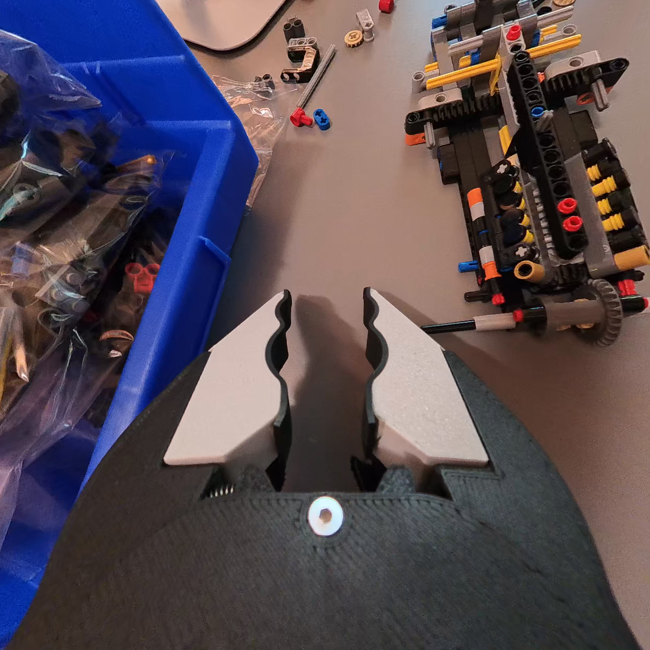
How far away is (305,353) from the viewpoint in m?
0.154

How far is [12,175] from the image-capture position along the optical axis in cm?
10.3

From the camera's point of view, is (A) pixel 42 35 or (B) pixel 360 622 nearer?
(B) pixel 360 622

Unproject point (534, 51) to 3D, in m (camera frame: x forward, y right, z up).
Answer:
(0.140, 0.106, 0.139)

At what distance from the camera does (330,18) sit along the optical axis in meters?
0.211

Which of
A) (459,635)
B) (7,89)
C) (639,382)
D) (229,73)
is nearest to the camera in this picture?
(459,635)

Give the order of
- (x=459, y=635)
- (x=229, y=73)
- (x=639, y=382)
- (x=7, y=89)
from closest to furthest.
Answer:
(x=459, y=635)
(x=7, y=89)
(x=639, y=382)
(x=229, y=73)

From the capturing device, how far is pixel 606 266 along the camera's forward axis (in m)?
0.107

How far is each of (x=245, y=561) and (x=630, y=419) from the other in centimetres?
16.0

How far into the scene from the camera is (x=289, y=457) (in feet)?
0.470

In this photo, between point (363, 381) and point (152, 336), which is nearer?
point (152, 336)

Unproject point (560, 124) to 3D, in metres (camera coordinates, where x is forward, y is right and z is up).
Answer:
(0.143, 0.122, 0.104)

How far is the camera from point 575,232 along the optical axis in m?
0.107

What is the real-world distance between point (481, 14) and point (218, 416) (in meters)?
0.257

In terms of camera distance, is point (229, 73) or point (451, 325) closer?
point (451, 325)

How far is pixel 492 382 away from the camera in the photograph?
0.434ft

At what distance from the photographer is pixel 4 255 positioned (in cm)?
10.5

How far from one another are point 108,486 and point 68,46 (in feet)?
0.568

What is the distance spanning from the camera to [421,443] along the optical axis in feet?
0.212

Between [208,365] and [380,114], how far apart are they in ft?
0.630

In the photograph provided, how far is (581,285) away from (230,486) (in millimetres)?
151

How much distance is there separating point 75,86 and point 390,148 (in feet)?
0.499

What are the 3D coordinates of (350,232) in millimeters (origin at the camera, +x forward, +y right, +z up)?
(166, 15, 56)
